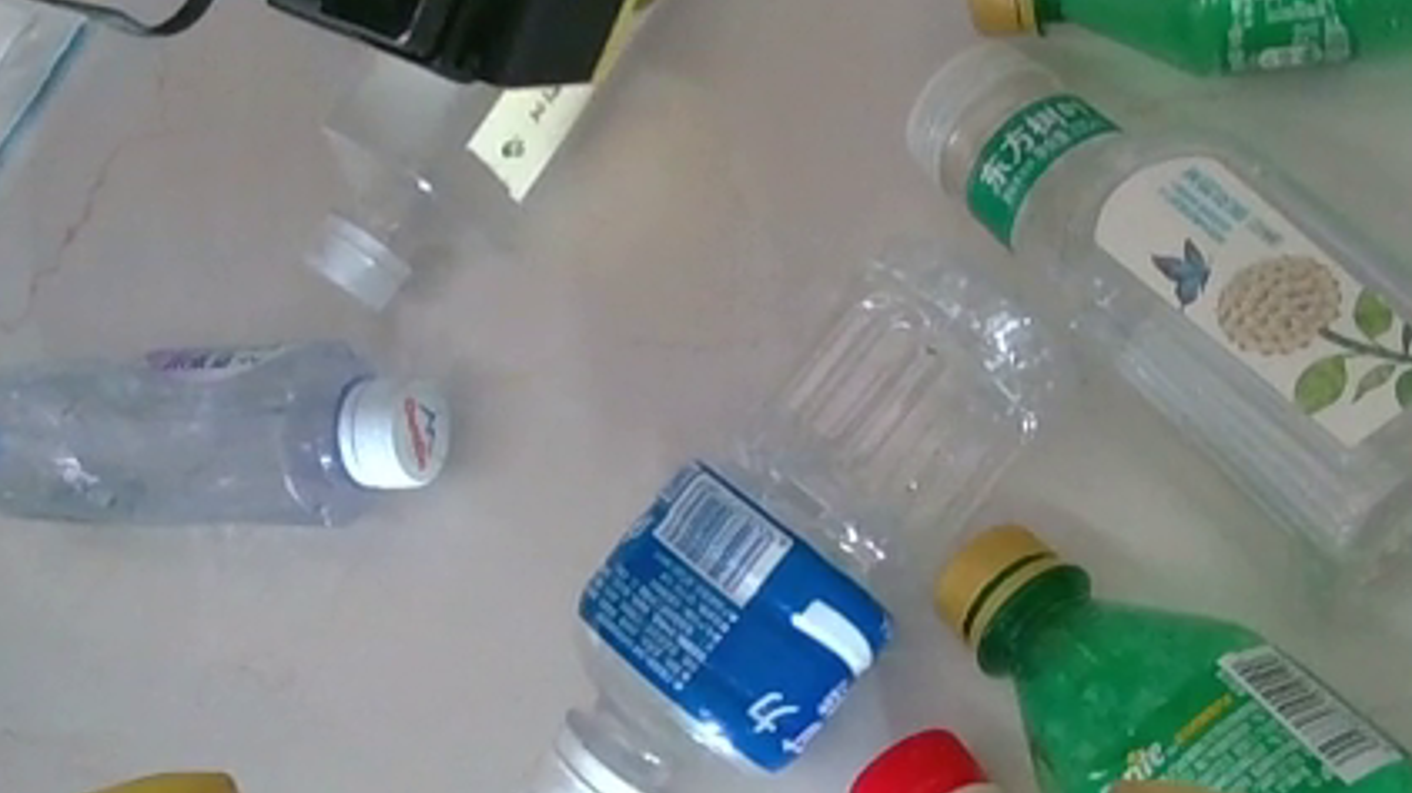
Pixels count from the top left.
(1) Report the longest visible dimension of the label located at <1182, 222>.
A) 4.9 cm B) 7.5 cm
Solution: B
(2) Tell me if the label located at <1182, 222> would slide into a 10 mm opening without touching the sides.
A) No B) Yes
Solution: A
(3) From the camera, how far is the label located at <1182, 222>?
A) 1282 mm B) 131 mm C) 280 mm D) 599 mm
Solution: C
